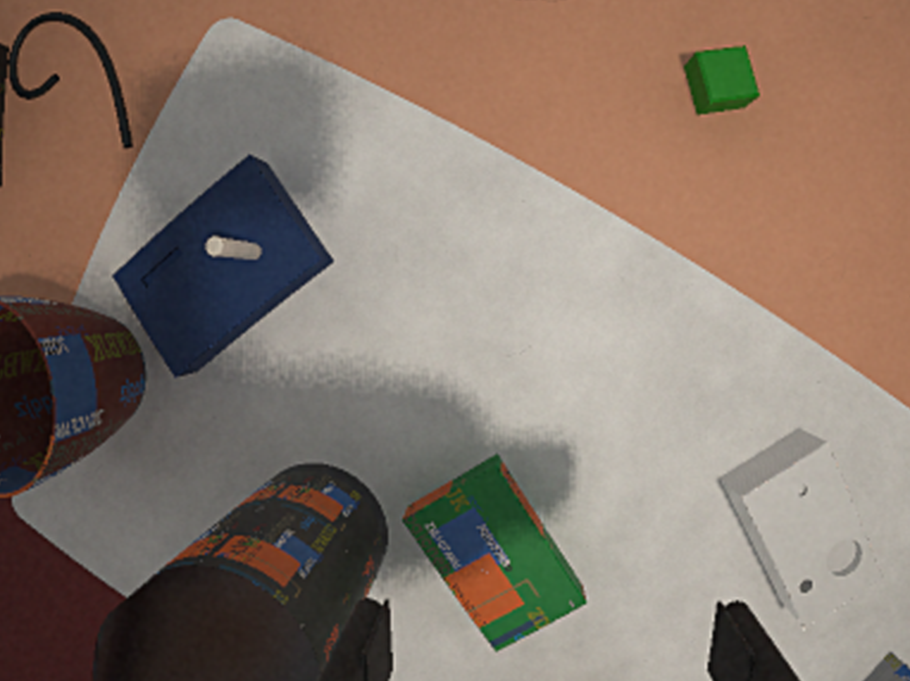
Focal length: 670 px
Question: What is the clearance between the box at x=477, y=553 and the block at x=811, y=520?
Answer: 84 mm

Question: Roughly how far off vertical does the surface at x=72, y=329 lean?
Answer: 5°

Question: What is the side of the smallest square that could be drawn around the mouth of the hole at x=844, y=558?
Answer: 20 mm

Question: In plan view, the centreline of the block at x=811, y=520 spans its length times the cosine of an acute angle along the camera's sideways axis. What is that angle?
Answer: 59°

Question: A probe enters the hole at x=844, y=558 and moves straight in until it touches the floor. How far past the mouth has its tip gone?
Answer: 6 mm

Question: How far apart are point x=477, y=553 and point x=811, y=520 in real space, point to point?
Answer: 153 mm

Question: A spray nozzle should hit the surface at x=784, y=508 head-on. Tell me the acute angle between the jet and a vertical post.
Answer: 1°

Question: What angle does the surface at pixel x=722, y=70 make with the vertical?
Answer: 90°

